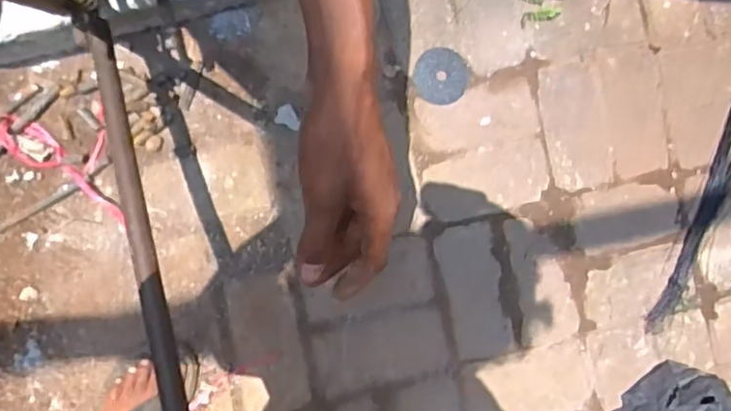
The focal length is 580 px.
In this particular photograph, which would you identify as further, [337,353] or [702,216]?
[702,216]

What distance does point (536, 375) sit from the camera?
946 mm

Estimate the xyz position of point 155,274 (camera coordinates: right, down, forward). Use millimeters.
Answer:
(-221, 71, 609)

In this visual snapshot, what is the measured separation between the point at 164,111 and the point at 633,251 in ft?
2.54

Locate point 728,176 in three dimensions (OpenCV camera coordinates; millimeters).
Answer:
(622, -52, 993)

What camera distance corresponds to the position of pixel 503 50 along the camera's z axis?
89.9 cm

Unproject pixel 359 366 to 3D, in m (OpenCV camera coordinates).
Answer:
(-0.010, 0.243, 0.890)

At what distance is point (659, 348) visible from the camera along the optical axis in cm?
97.6

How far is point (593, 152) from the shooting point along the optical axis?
95.5 cm

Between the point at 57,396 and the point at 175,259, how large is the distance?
243 millimetres

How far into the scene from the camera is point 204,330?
32.92 inches

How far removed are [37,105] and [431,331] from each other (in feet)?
2.17

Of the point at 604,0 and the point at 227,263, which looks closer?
the point at 227,263

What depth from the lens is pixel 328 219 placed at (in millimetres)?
341

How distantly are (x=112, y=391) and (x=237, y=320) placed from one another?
18.6cm

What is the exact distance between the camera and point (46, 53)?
75.9 cm

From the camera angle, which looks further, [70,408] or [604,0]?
[604,0]

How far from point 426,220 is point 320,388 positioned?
297 millimetres

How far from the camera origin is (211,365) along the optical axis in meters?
0.84

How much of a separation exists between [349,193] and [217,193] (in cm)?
54.1

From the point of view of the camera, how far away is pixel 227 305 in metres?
0.84
